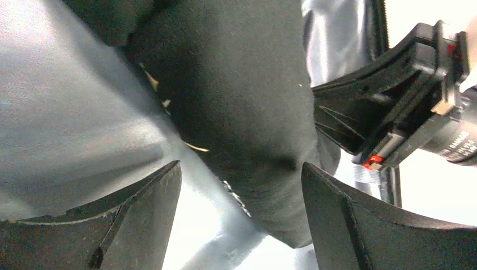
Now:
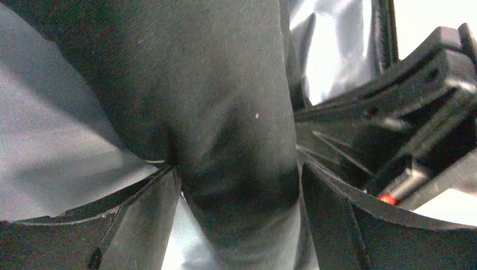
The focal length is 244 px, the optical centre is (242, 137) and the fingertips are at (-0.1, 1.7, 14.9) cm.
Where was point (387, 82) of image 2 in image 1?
[377, 67]
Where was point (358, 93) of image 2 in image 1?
[355, 75]
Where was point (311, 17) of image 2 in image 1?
[310, 13]
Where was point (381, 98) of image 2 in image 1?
[371, 79]
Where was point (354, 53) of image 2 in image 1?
[349, 44]
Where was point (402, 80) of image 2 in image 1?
[387, 65]
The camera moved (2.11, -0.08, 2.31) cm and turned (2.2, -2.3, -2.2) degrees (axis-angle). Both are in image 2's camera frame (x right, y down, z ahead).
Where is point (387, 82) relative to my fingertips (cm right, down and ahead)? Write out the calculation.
Match in image 1: (377, 67)
Lens distortion: small
With the camera's turn undone = (377, 67) rotated by (-2.2, 2.3, 2.2) degrees = (391, 81)
Disparity in x = 391 - 387 = 4 px, too small to triangulate
Depth by eye ~ 13.7 cm
Right of the camera = (x - centre x) * depth / focal length = (387 - 242) * 13.7 / 244 = 8.1 cm
Down from the camera = (y - centre y) * depth / focal length = (82 - 137) * 13.7 / 244 = -3.1 cm
From the fingertips = (right, down, depth) - fingertips = (8.1, -3.1, 13.7) - (-0.1, 1.7, 14.9) = (8.2, -4.8, -1.2) cm
Would closing now pinch that exact spot? no
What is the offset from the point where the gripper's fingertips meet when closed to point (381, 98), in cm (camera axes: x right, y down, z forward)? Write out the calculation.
Match in image 1: (371, 79)
Lens distortion: small
With the camera's turn undone = (371, 79) rotated by (-2.2, 2.3, 2.2) degrees = (385, 93)
Disparity in y = 93 - 98 = -5 px, too small to triangulate
Depth by eye ~ 13.4 cm
Right of the camera = (x - centre x) * depth / focal length = (381 - 242) * 13.4 / 244 = 7.6 cm
Down from the camera = (y - centre y) * depth / focal length = (98 - 137) * 13.4 / 244 = -2.1 cm
From the fingertips = (right, down, depth) - fingertips = (7.6, -2.1, 13.4) - (-0.1, 1.7, 14.9) = (7.7, -3.8, -1.5) cm
Would closing now pinch that exact spot? no
